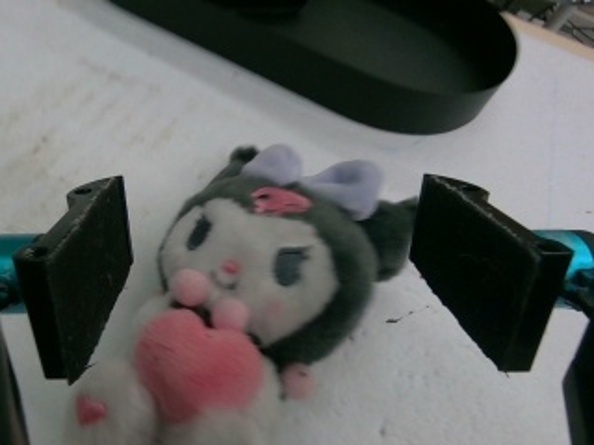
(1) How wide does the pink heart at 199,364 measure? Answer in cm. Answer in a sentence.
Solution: Side to side, the width of the pink heart at 199,364 is about 2.8 cm.
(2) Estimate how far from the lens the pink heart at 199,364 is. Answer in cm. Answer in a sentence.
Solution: Seen from the camera, the pink heart at 199,364 lies at a depth of 9.1 cm.
